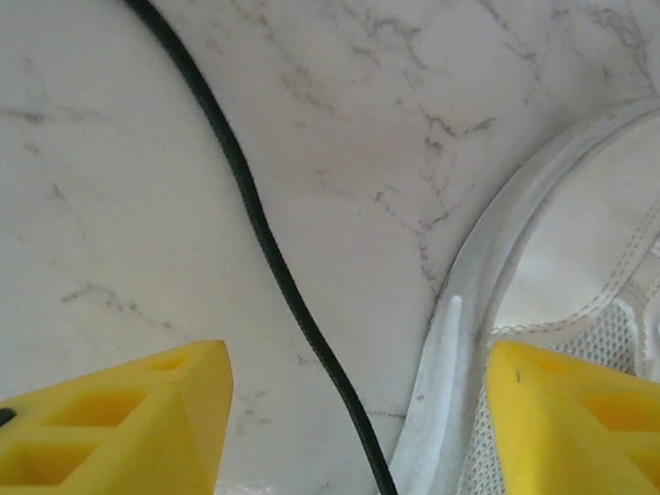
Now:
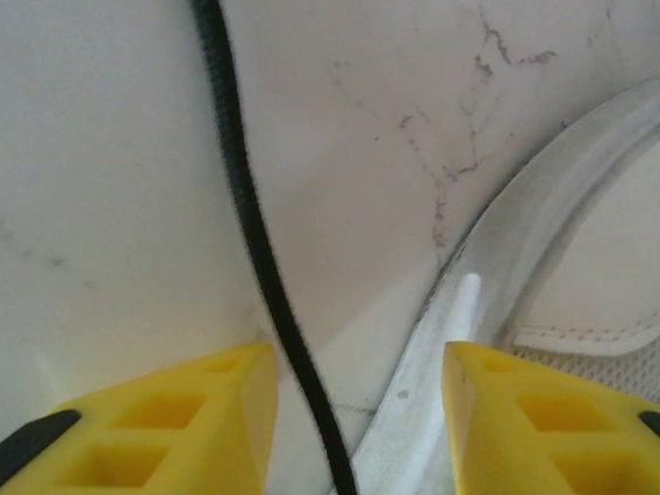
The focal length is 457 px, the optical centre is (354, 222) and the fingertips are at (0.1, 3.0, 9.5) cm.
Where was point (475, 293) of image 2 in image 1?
[459, 311]
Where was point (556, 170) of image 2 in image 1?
[507, 206]
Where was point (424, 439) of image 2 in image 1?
[438, 430]
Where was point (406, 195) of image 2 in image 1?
[392, 247]
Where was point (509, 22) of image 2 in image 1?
[447, 109]
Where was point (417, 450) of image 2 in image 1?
[434, 439]
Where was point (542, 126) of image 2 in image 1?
[498, 172]
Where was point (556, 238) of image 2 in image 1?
[508, 259]
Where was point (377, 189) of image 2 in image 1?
[368, 247]
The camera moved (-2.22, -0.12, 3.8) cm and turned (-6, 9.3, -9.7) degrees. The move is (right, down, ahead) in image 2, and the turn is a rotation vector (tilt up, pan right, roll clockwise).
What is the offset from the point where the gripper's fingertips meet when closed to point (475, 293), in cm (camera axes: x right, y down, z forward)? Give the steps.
Same point in image 1: (459, 311)
Lens distortion: small
Without the rotation = (459, 311) rotated by (6, -9.3, 9.7) degrees = (371, 271)
Shift in x = 371 - 475 = -104 px
Pixels from centre = 371 - 354 = 17 px
Depth = (focal length * move right - pixels from centre * move ahead) / shift = (457 * (-2.22) - 17 * 3.8) / (-104) = (-1014.54 - 64.6) / (-104) = -1079.14 / (-104) = 10.4 cm
Right of the camera = (x - centre x) * depth / focal length = (475 - 354) * 10.4 / 457 = 2.8 cm
Down from the camera = (y - centre y) * depth / focal length = (293 - 222) * 10.4 / 457 = 1.6 cm
Offset = (right, down, depth) - fingertips = (2.8, 1.6, 10.4) - (0.1, 3.0, 9.5) = (2.7, -1.4, 0.9) cm
If I closed now, would that point be between the fingertips? maybe
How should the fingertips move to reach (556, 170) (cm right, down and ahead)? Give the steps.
Same point in image 1: (507, 206)
Lens distortion: small
Without the rotation = (507, 206) rotated by (6, -9.3, 9.7) degrees = (434, 179)
Shift in x = 434 - 556 = -122 px
Pixels from centre = 434 - 354 = 80 px
Depth = (focal length * move right - pixels from centre * move ahead) / shift = (457 * (-2.22) - 80 * 3.8) / (-122) = (-1014.54 - 304) / (-122) = -1318.54 / (-122) = 10.8 cm
Right of the camera = (x - centre x) * depth / focal length = (556 - 354) * 10.8 / 457 = 4.8 cm
Down from the camera = (y - centre y) * depth / focal length = (170 - 222) * 10.8 / 457 = -1.2 cm
Offset = (right, down, depth) - fingertips = (4.8, -1.2, 10.8) - (0.1, 3.0, 9.5) = (4.7, -4.2, 1.3) cm
If I closed now, would that point be between the fingertips? no
